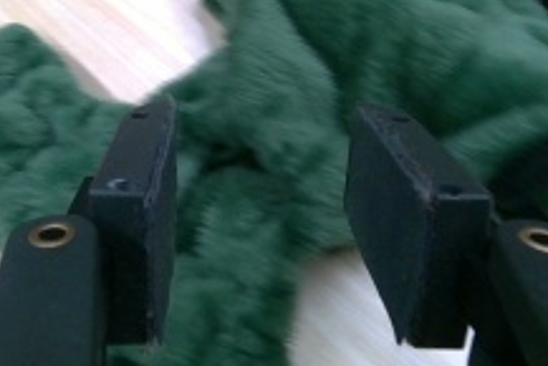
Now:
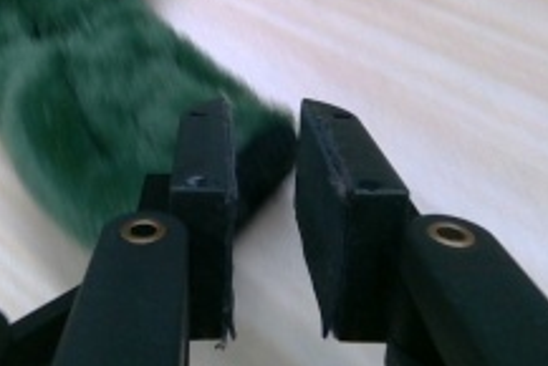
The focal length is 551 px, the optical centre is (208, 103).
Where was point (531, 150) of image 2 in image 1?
out of view
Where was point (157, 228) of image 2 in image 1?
on the gripper
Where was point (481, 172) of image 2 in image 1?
out of view
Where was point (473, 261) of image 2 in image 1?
on the gripper
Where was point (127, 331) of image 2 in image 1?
on the gripper
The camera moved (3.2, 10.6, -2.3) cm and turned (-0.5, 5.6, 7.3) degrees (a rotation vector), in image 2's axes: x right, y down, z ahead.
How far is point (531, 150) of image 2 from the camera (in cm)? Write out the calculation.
Same point in image 1: out of view, so can't triangulate
Estimated depth ≈ 15.3 cm
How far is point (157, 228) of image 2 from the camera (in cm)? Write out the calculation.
Same point in image 1: it moves with the camera, so can't triangulate
Estimated depth ≈ 6.9 cm
